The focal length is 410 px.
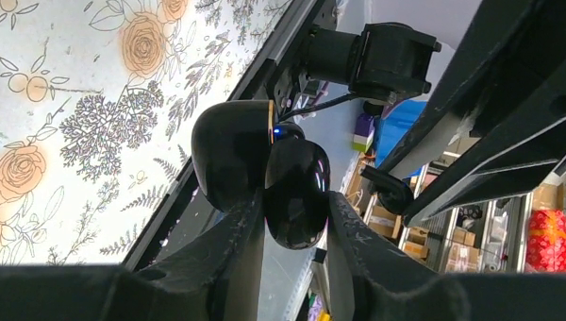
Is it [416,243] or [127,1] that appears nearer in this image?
[127,1]

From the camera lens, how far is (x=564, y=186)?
4.085 metres

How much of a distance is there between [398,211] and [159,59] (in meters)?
0.193

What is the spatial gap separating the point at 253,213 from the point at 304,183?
0.018 m

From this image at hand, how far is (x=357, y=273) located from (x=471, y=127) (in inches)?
6.49

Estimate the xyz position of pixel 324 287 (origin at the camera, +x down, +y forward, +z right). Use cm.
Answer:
(30.1, 97.0, 10.1)

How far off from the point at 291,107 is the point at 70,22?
299mm

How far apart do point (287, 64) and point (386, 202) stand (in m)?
0.305

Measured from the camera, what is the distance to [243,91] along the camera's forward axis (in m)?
0.408

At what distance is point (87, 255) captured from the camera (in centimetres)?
26.8

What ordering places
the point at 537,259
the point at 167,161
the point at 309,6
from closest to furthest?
the point at 167,161
the point at 309,6
the point at 537,259

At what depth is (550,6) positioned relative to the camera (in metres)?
0.161

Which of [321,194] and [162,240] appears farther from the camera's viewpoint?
[162,240]

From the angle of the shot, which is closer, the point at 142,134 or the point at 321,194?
the point at 321,194

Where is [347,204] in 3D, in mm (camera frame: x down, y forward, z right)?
(14, 128, 21)

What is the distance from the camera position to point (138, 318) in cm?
4.1

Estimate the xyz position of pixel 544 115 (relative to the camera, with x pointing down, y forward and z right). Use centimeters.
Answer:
(-1.7, 15.2, 10.2)

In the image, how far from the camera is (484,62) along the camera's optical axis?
6.64 inches

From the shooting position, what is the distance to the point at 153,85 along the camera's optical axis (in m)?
0.282

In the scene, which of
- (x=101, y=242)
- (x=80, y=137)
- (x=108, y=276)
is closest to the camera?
(x=108, y=276)

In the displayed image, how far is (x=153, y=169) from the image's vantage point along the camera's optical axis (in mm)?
306

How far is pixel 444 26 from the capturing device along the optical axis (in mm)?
757

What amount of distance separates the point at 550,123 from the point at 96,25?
0.229m
